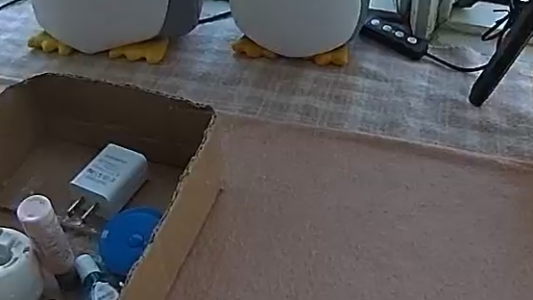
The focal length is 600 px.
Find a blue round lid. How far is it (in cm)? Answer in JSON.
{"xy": [128, 233], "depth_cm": 36.1}
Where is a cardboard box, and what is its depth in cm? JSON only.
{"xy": [47, 124], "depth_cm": 44.8}
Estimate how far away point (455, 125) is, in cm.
46.3
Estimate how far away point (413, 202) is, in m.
0.404
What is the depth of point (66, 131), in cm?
44.6
